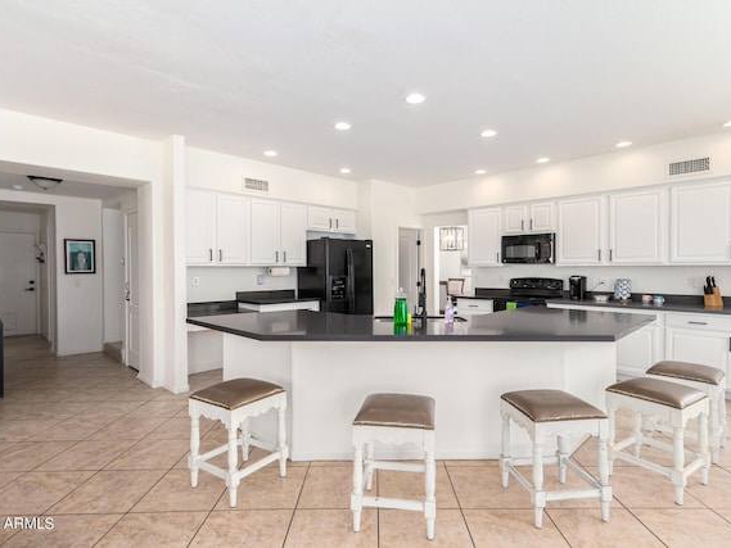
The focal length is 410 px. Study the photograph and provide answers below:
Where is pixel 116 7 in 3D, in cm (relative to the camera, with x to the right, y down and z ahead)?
(-124, -134, 210)

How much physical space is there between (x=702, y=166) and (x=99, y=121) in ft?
18.9

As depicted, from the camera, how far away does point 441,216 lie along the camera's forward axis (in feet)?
22.2

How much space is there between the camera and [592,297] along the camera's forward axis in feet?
16.8

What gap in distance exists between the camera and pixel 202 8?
210cm

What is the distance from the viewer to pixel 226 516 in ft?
7.06

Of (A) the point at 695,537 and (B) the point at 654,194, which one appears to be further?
(B) the point at 654,194

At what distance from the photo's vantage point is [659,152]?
14.2ft

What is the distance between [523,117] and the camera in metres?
3.59

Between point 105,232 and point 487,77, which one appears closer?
point 487,77

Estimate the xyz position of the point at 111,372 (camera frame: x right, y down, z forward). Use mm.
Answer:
(-3160, 1231, 5225)

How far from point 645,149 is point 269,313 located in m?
4.31

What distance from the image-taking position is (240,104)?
132 inches

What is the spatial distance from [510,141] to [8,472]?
4.87 m

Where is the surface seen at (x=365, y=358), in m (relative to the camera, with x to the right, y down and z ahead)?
(0.00, 0.56, 2.73)

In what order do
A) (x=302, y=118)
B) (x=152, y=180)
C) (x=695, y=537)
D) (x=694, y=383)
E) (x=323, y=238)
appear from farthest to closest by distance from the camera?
(x=323, y=238) → (x=152, y=180) → (x=302, y=118) → (x=694, y=383) → (x=695, y=537)

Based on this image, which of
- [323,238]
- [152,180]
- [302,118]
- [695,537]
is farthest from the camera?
[323,238]

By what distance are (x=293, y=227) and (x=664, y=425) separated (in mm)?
4439

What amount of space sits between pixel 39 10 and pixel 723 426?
480 centimetres

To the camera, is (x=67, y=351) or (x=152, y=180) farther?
(x=67, y=351)

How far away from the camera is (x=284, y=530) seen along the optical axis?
2.03 metres

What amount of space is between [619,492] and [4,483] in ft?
11.9

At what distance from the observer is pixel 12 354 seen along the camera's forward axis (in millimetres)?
6272
